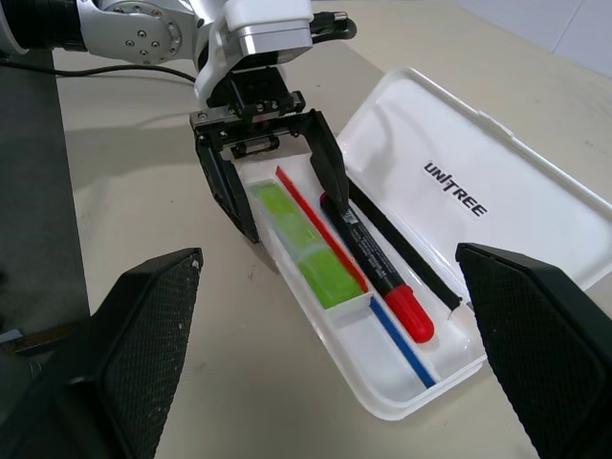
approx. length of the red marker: 125 millimeters
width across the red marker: 19 millimeters
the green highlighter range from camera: 231 millimeters
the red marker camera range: 253 millimeters
